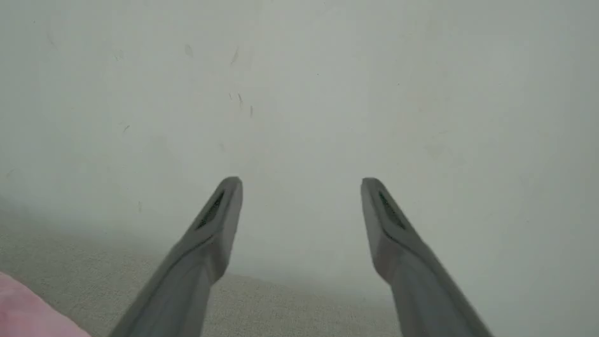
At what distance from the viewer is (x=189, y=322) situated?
0.069m

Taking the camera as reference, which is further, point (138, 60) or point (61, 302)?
point (138, 60)

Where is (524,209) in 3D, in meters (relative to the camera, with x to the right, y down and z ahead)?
(0.324, 0.059, 0.443)

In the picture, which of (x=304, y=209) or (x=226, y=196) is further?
(x=304, y=209)

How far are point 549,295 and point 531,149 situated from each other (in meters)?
0.247

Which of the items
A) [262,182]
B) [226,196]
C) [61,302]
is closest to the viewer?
[226,196]

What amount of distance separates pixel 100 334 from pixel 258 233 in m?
0.253

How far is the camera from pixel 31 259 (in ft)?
1.129

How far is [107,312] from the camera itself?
30.5 cm

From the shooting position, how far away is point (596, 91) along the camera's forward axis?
0.379 m

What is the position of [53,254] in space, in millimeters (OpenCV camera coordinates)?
(-281, 98, 359)

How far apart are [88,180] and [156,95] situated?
0.633 feet

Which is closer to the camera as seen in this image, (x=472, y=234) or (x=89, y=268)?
(x=89, y=268)

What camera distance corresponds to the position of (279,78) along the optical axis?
0.425 metres

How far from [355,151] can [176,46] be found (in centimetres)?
29.3

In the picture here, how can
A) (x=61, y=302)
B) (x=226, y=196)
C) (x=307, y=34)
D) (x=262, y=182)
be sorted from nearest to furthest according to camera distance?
(x=226, y=196) → (x=61, y=302) → (x=307, y=34) → (x=262, y=182)

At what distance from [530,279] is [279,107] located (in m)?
0.463

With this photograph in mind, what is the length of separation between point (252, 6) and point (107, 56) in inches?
8.90

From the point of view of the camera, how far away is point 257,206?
48.9 cm

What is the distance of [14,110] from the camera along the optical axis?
474 mm

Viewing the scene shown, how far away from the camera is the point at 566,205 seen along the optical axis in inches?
17.16

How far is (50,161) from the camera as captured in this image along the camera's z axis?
50.2 centimetres

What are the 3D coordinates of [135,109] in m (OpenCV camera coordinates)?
(-0.246, -0.089, 0.465)
